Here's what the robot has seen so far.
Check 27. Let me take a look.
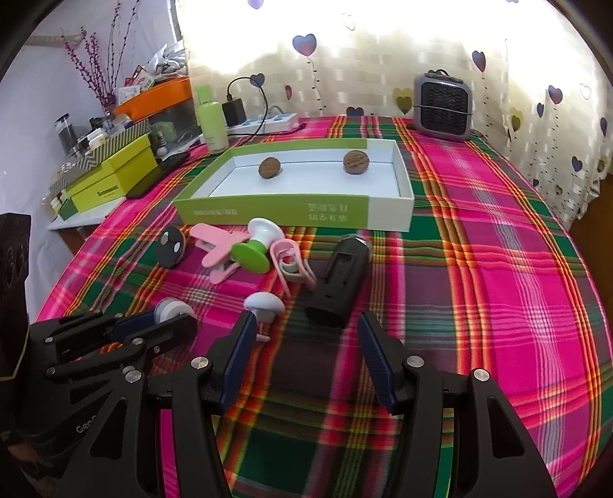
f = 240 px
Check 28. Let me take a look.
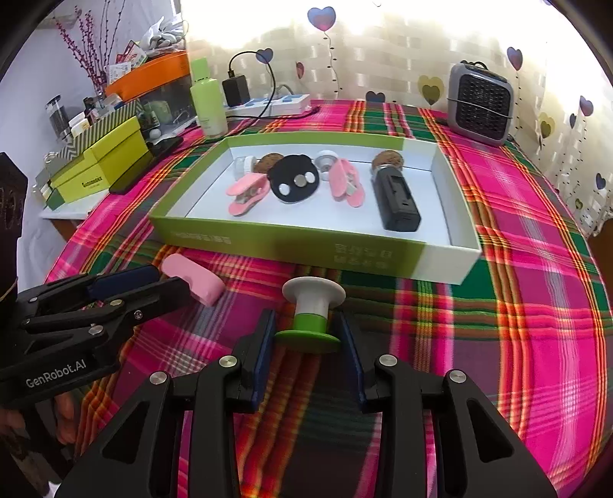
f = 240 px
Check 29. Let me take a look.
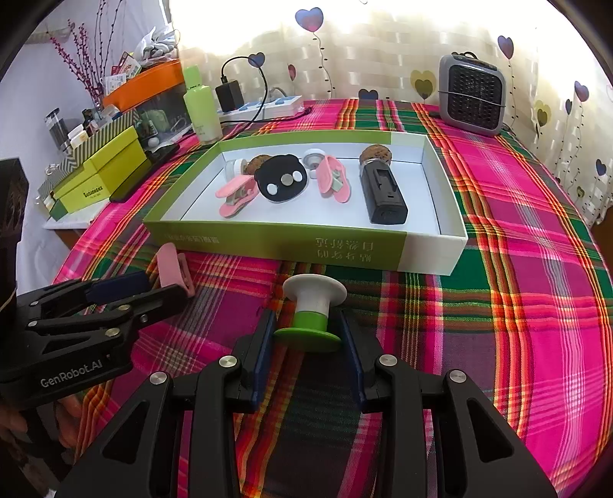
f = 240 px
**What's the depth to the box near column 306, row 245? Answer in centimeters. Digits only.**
14.2

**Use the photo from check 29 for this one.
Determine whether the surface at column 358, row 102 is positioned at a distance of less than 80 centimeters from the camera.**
yep

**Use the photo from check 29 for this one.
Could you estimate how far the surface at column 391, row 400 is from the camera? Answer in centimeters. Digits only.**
6.0

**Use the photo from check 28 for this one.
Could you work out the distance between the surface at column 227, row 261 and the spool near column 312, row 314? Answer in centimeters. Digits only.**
8.7

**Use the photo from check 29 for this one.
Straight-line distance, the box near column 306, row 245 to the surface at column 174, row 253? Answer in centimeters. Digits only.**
9.6

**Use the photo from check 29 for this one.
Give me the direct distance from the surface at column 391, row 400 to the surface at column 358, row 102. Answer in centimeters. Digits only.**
51.7

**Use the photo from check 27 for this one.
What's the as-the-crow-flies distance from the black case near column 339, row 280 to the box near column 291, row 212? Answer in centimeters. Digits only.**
8.6

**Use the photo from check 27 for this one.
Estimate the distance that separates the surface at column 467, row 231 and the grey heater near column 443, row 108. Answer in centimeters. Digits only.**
29.9

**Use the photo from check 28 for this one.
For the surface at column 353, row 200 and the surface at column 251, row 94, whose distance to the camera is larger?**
surface at column 251, row 94

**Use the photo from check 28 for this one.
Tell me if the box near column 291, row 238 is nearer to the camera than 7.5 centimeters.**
nope

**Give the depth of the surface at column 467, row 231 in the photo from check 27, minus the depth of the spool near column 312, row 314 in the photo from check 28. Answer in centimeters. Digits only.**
7.3

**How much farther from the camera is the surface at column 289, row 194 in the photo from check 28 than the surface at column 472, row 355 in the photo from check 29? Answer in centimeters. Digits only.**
9.6

